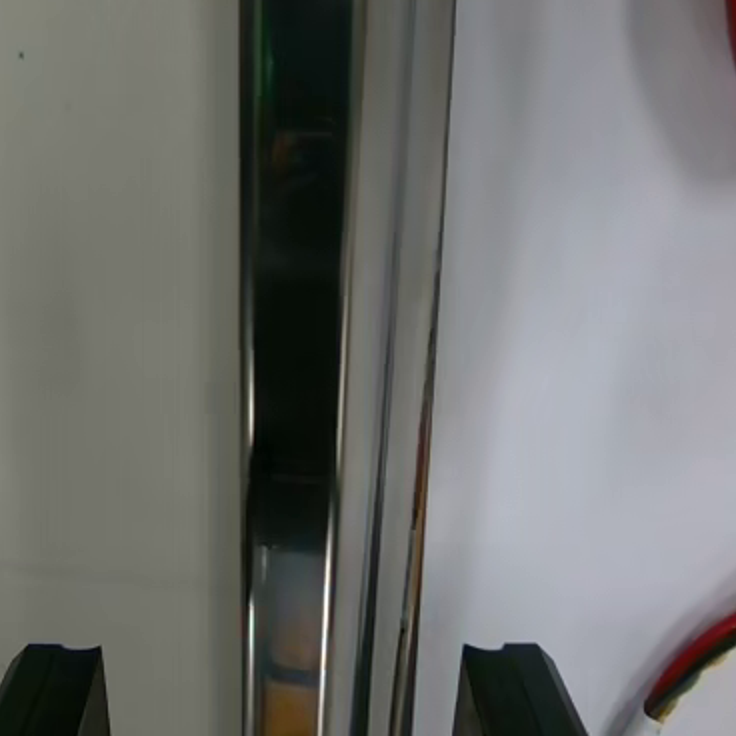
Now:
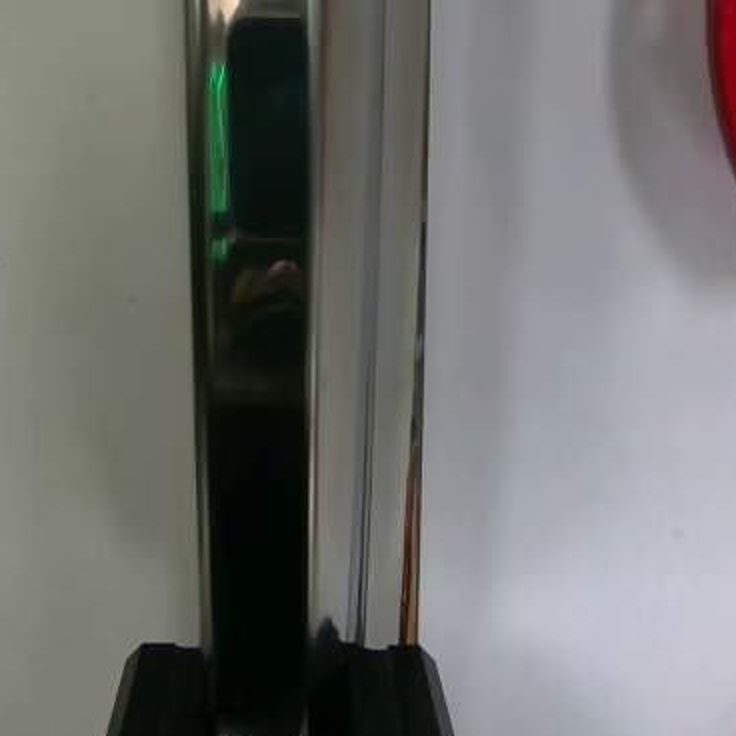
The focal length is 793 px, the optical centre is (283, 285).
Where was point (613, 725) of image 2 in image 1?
[601, 570]
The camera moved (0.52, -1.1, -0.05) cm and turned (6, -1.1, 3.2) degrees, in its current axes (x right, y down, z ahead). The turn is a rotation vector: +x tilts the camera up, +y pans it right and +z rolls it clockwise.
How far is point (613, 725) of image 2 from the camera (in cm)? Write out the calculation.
Same point in image 1: (601, 570)
Lens distortion: small
With the camera's turn undone = (601, 570) rotated by (-6, 1.1, -3.2) degrees = (652, 651)
Disparity in y = 651 − 725 = -74 px
Pixels from centre = 651 − 285 = 366 px
Depth = (focal length × move down − pixels from centre × move ahead) ÷ disparity = (793 × (-1.1) − 366 × (-0.05)) ÷ (-74) = (-872.3 − (-18.3)) ÷ (-74) = -854 ÷ (-74) = 11.5 cm
